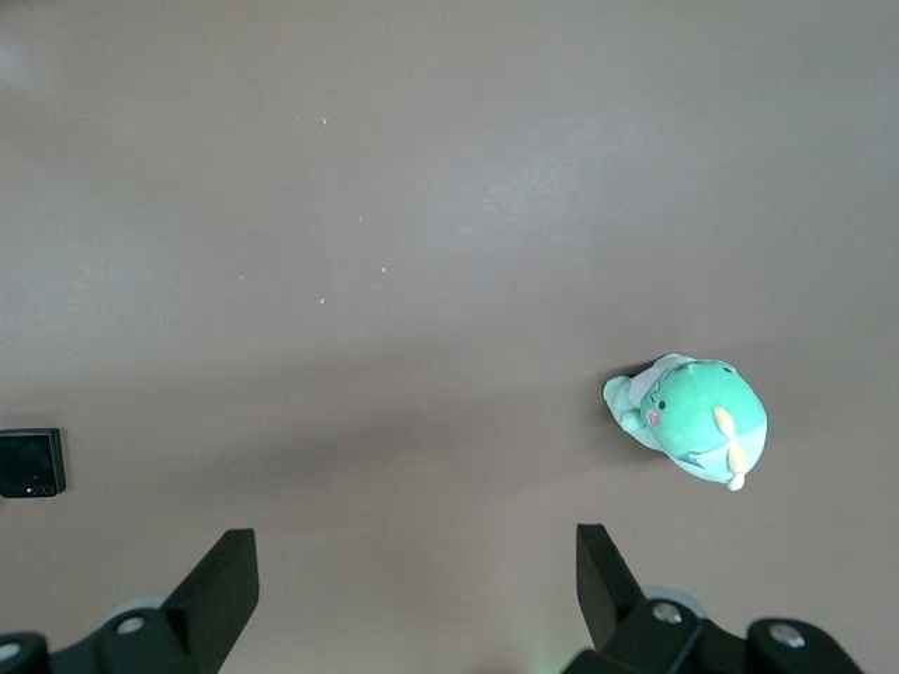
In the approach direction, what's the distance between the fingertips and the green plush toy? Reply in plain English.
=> Roughly 314 mm ahead of the tips.
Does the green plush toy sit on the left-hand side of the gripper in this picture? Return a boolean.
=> false
